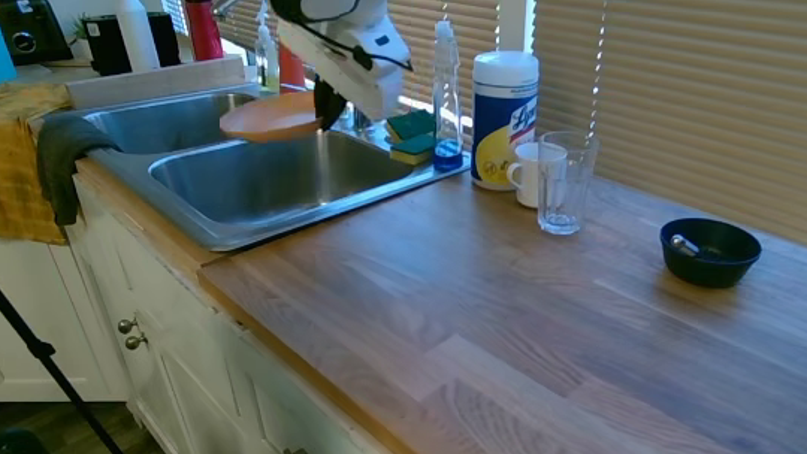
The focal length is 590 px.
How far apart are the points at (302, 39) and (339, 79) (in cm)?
7.4
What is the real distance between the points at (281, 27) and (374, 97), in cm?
17.2
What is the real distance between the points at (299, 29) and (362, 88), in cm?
12.0
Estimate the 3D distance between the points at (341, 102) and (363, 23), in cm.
15.5
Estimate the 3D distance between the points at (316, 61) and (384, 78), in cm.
12.0
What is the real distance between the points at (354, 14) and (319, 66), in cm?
12.7
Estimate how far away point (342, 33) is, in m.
0.711
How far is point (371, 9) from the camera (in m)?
0.699
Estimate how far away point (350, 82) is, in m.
0.781
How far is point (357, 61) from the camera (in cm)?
73.1
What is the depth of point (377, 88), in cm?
74.8
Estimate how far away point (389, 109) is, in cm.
78.5
